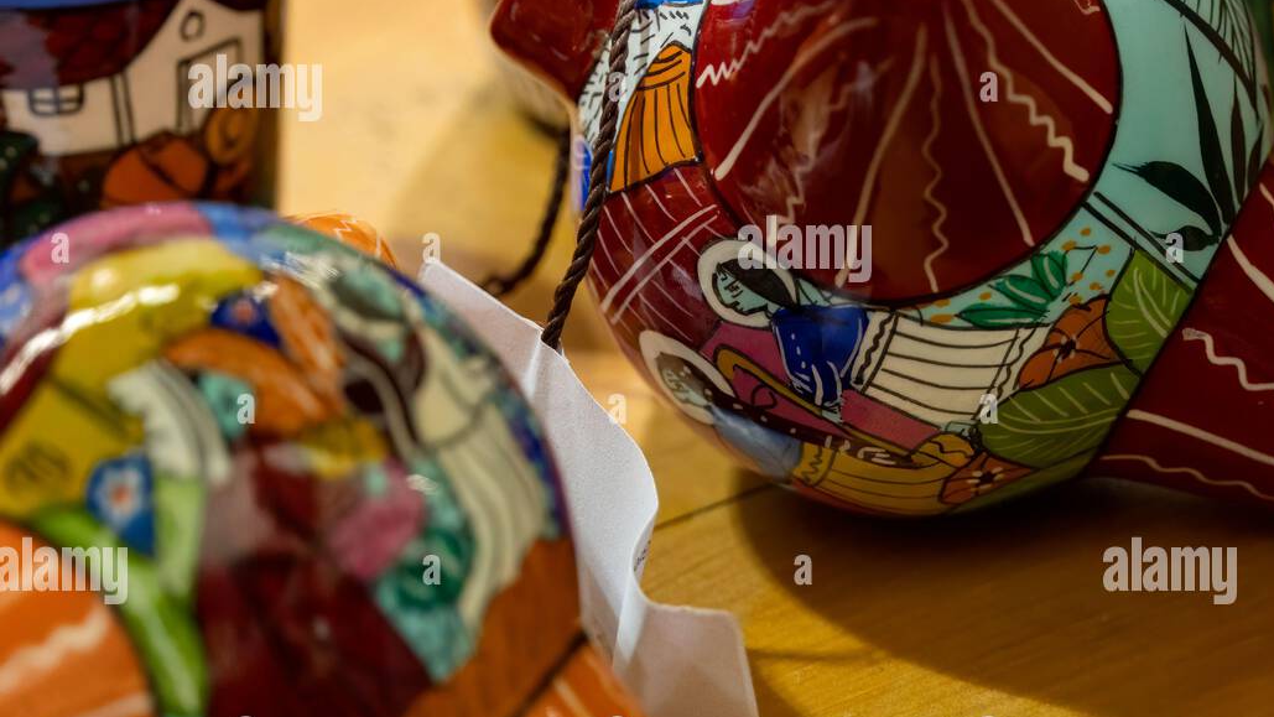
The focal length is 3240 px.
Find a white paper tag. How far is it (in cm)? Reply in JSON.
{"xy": [617, 546], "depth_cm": 28.7}
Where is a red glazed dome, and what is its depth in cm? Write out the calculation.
Position in the image: (906, 79)
Edges: (713, 3), (1103, 157)
Size in the image = √((1103 - 713)² + (157 - 3)²) = 419 px
Real size ≈ 3.6 cm
Distance from the camera = focal length · real size / size in the image = 3240 · 3.6 / 419 = 27.8 cm
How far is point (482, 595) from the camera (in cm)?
25.0
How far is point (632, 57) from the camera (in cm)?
29.4
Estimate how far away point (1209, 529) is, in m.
0.315
